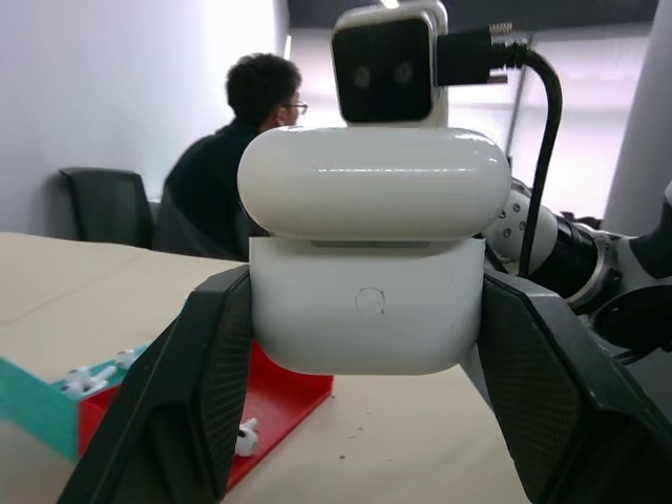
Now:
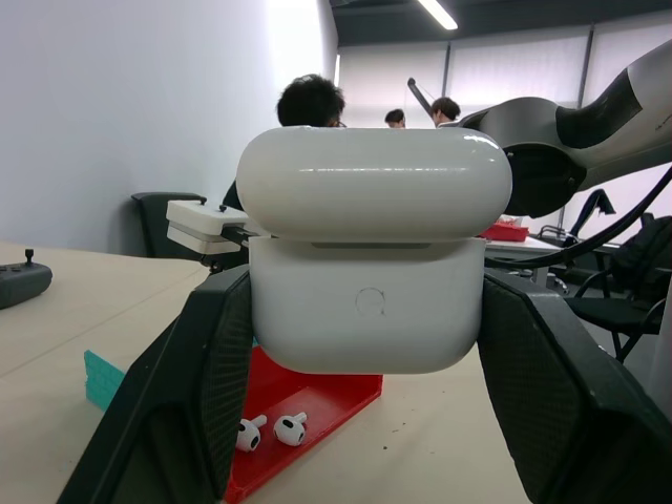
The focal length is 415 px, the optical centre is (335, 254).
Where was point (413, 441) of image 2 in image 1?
[366, 447]
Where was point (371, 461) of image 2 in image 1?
[325, 470]
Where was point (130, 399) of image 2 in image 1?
on the gripper
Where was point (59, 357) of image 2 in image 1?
out of view
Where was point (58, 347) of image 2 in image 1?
out of view
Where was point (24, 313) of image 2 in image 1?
out of view
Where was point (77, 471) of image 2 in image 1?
on the gripper
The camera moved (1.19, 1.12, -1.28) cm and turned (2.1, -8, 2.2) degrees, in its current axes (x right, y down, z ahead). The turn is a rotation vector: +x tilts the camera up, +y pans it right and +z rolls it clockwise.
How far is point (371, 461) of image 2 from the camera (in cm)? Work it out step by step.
In image 1: (325, 470)
Lens distortion: small
With the camera's turn undone = (325, 470) rotated by (-2.1, 8, -2.2) degrees = (392, 491)
Disparity in y = 491 - 461 = 30 px
Pixels from centre = 491 - 254 = 237 px
Depth = (focal length · move down - pixels from centre · move ahead) / disparity = (415 · 1.12 - 237 · (-1.28)) / 30 = (464.8 - (-303.36)) / 30 = 768.16 / 30 = 25.6 cm
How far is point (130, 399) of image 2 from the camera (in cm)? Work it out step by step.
In image 1: it moves with the camera, so can't triangulate
Depth by eye ≈ 6.1 cm
